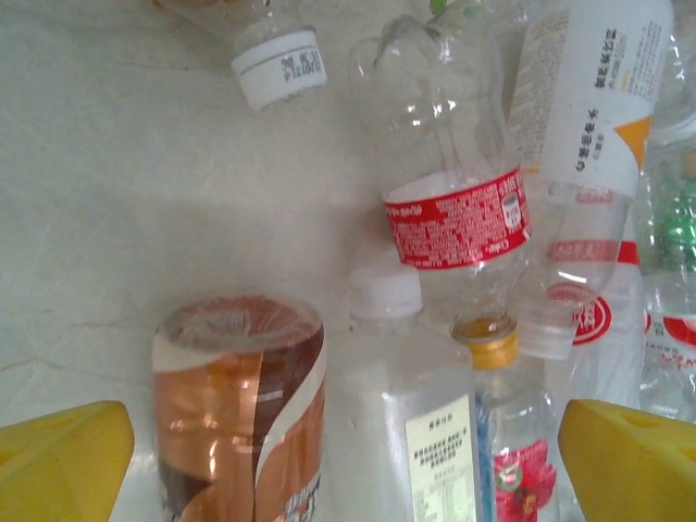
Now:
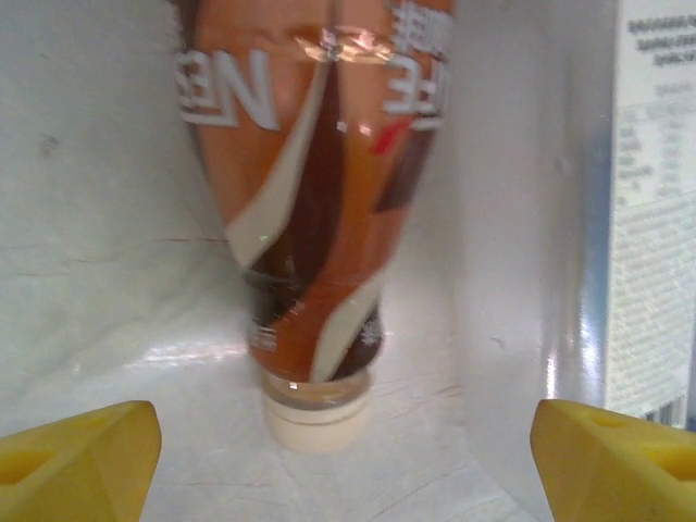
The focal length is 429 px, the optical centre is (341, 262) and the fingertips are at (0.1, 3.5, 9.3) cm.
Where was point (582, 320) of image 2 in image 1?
out of view
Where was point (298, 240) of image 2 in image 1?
out of view
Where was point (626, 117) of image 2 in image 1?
[419, 495]
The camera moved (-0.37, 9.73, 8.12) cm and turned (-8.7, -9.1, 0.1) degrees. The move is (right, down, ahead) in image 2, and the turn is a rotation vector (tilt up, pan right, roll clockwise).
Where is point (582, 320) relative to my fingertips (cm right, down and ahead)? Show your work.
Match in image 1: out of view, so can't triangulate
Estimated depth: about 10.8 cm
Right of the camera = (x - centre x) * depth / focal length = (582 - 341) * 10.8 / 429 = 6.1 cm
Down from the camera = (y - centre y) * depth / focal length = (320 - 262) * 10.8 / 429 = 1.5 cm
From the fingertips = (right, down, depth) - fingertips = (6.1, 1.5, 10.8) - (0.1, 3.5, 9.3) = (6.0, -2.0, 1.5) cm
Between the fingers? no
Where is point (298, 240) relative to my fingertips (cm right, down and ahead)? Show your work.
Match in image 1: out of view, so can't triangulate
Estimated depth: about 8.5 cm
Right of the camera = (x - centre x) * depth / focal length = (298 - 341) * 8.5 / 429 = -0.9 cm
Down from the camera = (y - centre y) * depth / focal length = (240 - 262) * 8.5 / 429 = -0.4 cm
From the fingertips = (right, down, depth) - fingertips = (-0.9, -0.4, 8.5) - (0.1, 3.5, 9.3) = (-1.0, -3.9, -0.8) cm
Between the fingers? no
